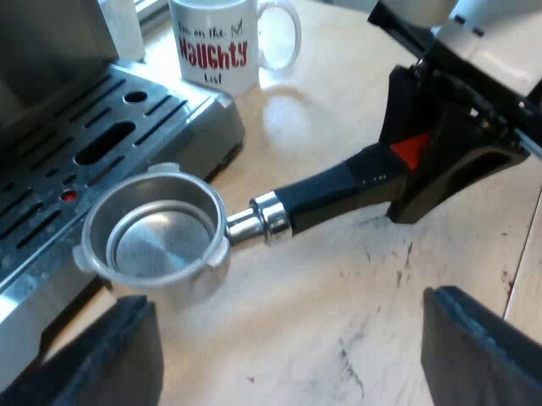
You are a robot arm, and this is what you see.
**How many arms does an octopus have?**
An octopus has eight arms.

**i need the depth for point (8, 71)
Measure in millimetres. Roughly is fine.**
377 millimeters.

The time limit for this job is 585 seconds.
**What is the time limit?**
585 seconds

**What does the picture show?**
A black robot gripper holds a portafilter over a wooden surface next to an espresso machine, with a white mug behind it.

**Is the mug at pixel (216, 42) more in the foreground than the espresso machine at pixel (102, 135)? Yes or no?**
No.

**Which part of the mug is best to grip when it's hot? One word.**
Handle

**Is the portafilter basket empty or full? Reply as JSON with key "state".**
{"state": "empty"}

